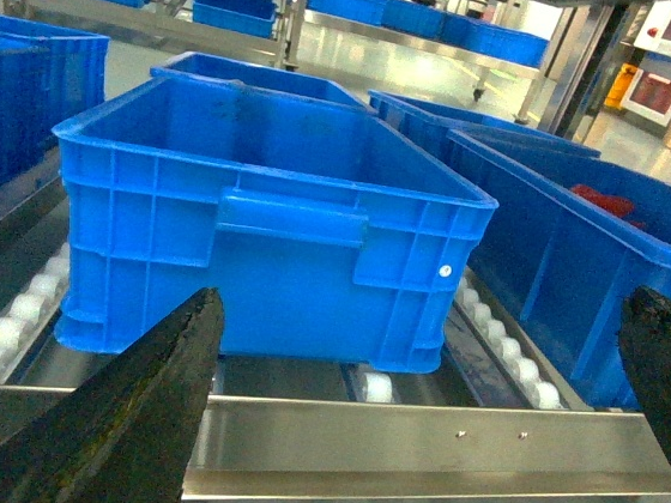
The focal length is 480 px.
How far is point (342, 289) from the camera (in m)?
0.379
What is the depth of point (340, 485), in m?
0.376
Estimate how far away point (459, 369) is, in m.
0.431
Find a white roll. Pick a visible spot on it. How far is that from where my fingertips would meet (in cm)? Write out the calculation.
Where the fingertips would meet: at (392, 333), depth ≈ 10.1 cm
White roll: at (30, 305), depth ≈ 40.0 cm
Forward = object depth − fingertip depth = 40.0 − 10.1 = 29.9 cm
Right of the fingertips ≈ -27.9 cm
Down from the fingertips ≈ 4.6 cm
Distance = √(forward² + right² + down²) = √(29.9² + (-27.9)² + 4.6²) = 41.2 cm
